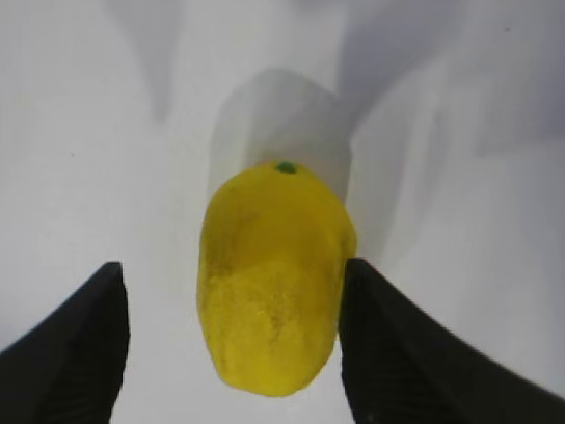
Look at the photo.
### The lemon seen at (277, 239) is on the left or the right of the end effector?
Right.

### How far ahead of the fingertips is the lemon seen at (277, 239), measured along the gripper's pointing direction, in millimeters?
10 mm.

